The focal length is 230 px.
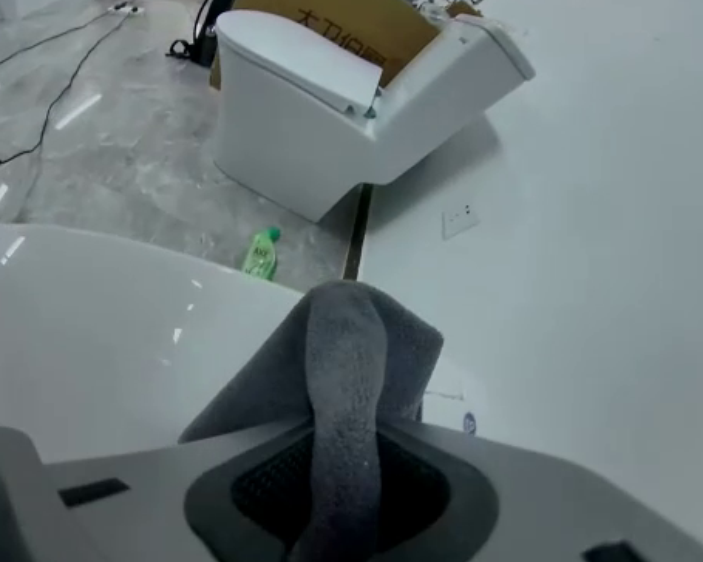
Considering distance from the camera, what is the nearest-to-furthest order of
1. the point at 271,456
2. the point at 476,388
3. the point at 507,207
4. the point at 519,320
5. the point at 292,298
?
the point at 271,456
the point at 292,298
the point at 476,388
the point at 519,320
the point at 507,207

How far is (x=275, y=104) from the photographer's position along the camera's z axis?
43.1 cm

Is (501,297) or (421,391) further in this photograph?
(501,297)

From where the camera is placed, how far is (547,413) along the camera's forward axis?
0.19 meters

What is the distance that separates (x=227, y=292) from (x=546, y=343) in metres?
0.32

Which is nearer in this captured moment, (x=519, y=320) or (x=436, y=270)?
(x=519, y=320)

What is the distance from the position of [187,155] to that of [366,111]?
1.839 ft

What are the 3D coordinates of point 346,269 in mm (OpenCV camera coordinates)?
(-15, -40, 796)

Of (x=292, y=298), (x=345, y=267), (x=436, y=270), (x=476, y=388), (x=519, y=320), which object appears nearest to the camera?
(x=292, y=298)

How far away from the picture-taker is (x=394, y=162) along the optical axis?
507 mm

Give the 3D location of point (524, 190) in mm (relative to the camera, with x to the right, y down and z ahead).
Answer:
(290, -157, 338)

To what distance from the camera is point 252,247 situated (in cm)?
60.5

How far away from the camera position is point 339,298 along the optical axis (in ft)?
0.35

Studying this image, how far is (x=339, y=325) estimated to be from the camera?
0.325ft

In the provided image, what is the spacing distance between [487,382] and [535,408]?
71mm

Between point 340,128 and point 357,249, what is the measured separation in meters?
0.40

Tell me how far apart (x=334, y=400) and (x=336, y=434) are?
0.01m

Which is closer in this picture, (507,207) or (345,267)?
(507,207)

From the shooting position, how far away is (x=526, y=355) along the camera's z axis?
0.24 m

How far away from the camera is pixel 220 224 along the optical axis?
1.977 feet

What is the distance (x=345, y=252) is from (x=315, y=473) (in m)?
0.79

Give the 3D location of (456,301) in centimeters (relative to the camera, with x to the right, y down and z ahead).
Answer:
(17.5, 3.3, 37.3)

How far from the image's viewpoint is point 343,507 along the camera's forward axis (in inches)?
2.50
